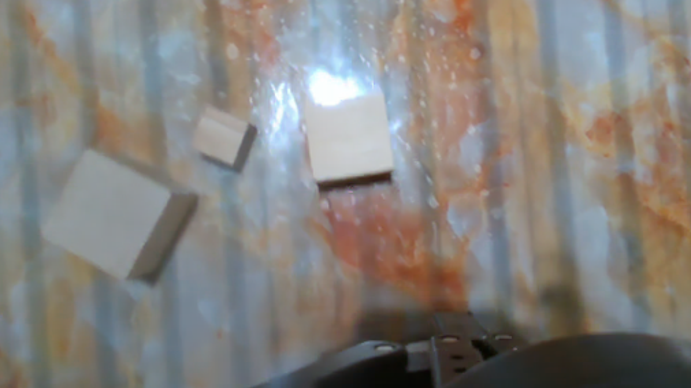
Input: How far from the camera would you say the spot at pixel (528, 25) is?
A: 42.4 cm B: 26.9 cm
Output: A: 42.4 cm
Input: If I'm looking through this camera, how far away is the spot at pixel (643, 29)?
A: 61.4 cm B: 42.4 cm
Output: B: 42.4 cm
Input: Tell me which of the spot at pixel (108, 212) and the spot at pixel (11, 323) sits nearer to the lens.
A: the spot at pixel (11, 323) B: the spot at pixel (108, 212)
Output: B: the spot at pixel (108, 212)
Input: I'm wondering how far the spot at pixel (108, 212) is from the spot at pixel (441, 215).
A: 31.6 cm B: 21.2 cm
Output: B: 21.2 cm
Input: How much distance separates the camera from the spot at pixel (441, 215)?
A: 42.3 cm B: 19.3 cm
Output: A: 42.3 cm
